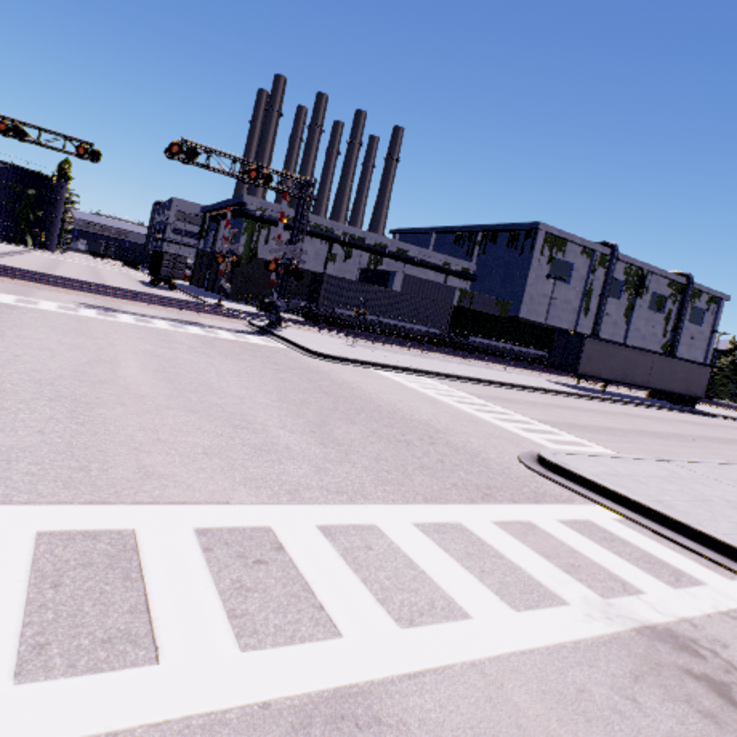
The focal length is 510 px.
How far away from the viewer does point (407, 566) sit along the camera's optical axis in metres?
5.74

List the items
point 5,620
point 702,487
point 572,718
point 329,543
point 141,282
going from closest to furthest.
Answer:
point 5,620 → point 572,718 → point 329,543 → point 702,487 → point 141,282

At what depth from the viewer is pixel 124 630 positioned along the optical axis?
3805 mm

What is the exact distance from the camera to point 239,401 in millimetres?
11301

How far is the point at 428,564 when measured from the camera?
5887 mm

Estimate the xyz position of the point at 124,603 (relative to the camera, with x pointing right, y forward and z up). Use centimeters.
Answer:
(-189, 408, -179)

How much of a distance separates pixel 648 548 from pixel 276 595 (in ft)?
19.9

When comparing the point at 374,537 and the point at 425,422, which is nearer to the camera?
the point at 374,537

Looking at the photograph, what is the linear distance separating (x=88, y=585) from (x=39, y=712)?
48.2 inches

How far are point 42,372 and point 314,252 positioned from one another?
47.4 meters

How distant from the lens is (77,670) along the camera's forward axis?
3.37 m

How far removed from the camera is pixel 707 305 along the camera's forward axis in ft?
252

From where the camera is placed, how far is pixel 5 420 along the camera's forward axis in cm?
712

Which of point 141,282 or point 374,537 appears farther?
point 141,282

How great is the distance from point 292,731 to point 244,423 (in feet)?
22.0

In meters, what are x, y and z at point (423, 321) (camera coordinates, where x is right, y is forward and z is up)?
(4.56, 42.74, 4.10)

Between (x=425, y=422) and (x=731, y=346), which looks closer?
(x=425, y=422)

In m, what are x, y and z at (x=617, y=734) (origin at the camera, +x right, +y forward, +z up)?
(1.80, 4.00, -2.63)

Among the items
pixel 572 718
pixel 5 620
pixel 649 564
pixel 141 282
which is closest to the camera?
pixel 5 620

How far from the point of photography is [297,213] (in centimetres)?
2941

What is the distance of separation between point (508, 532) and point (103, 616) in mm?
5239

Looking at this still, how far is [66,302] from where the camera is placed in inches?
862

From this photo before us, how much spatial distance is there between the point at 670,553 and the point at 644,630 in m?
2.99
